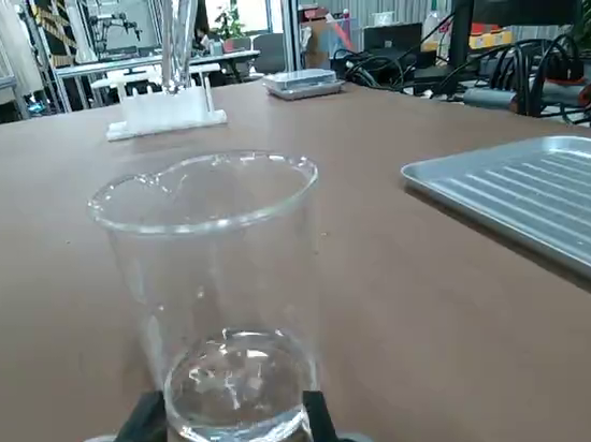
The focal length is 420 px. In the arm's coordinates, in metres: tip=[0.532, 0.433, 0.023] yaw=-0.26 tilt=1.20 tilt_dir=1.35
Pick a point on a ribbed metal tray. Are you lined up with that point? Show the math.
Ribbed metal tray: at (533, 190)
Spot straight below the gripper: (240, 426)
Error right in the picture ≈ 0.231 m
Error up in the picture ≈ 0.210 m
Picture right, in the arm's axes = (cos(yaw), sin(yaw)) = (cos(-0.26), sin(-0.26)) = (0.966, -0.257)
Picture up, in the arm's axes = (-sin(yaw), cos(yaw)) = (0.257, 0.966)
Move = error right × picture right + error up × picture up = 0.231 × (0.966, -0.257) + 0.210 × (0.257, 0.966) = (0.277, 0.143) m
New position = tip + move = (0.532, 0.433) + (0.277, 0.143) = (0.809, 0.576) m
Length of the move = √(0.277² + 0.143²) = 0.312 m
Lined up (within 0.02 m)? 0.312 ≥ 0.02, so no
